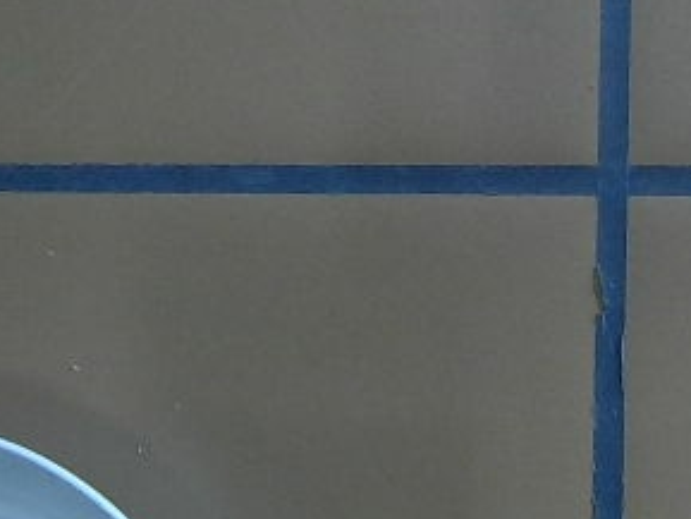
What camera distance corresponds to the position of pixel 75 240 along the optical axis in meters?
0.399

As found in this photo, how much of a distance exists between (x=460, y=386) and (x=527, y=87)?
0.104 metres

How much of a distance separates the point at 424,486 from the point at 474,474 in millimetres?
17

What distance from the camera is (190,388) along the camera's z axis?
38.8cm

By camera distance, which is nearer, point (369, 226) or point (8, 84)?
point (369, 226)

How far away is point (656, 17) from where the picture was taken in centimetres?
36.4

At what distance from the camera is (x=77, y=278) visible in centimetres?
39.8

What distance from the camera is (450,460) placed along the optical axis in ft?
1.207

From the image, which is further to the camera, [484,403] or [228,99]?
[228,99]

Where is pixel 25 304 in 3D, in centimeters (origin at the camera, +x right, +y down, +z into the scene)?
(-10.9, 1.6, 40.1)

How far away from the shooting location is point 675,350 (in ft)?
1.165

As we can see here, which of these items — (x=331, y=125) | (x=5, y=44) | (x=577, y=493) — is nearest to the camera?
(x=577, y=493)

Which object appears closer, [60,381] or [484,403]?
[484,403]

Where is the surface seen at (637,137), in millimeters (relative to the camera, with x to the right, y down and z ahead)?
(97, -41, 362)

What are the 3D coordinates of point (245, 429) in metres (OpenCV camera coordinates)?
(-0.034, 0.058, 0.383)

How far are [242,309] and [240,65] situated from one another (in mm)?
84

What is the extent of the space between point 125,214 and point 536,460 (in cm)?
16.4

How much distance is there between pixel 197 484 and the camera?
385 millimetres

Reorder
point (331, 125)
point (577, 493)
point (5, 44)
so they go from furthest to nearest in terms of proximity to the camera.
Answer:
point (5, 44) > point (331, 125) > point (577, 493)

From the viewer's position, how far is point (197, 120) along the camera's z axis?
15.48 inches

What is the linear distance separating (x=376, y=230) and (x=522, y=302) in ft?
0.181

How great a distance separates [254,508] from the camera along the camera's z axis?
381 millimetres

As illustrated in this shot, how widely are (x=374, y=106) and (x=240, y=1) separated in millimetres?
60
